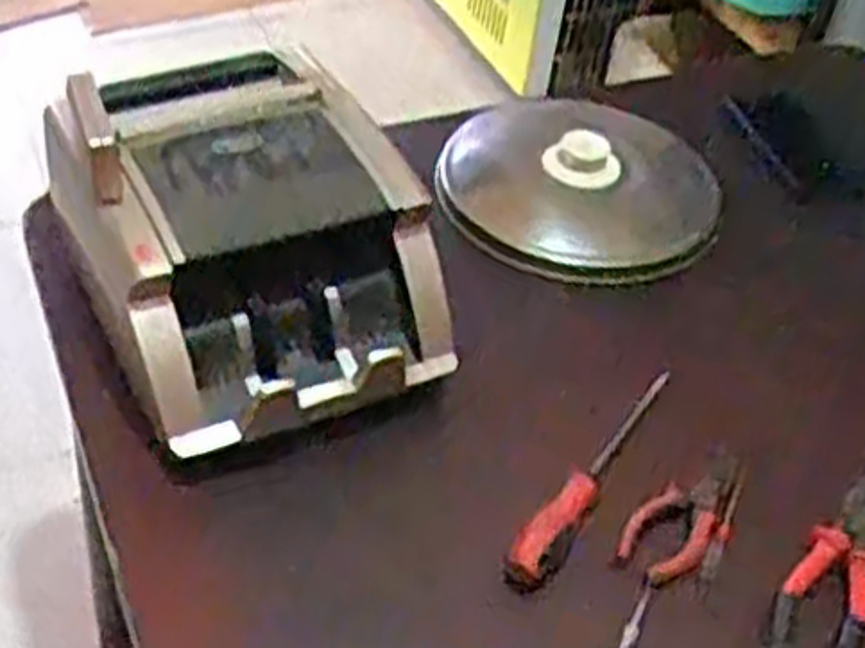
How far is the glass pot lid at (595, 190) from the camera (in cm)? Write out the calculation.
Opposite edges: (434, 190), (722, 190)
Actual size parallel to the image plane: about 27.5 cm
Size in pixels = 722 - 434 = 288 px
Focal length: about 1220 px
Depth = focal length * actual size / size in pixels = 1220 * 27.5 / 288 = 116.5 cm
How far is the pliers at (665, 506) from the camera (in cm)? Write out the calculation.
Opposite edges: (720, 458), (655, 588)
Actual size parallel to the image plane: about 10.3 cm
Size in pixels = sqrt((720 - 655)^2 + (588 - 458)^2) = 145 px
Depth = focal length * actual size / size in pixels = 1220 * 10.3 / 145 = 86.7 cm
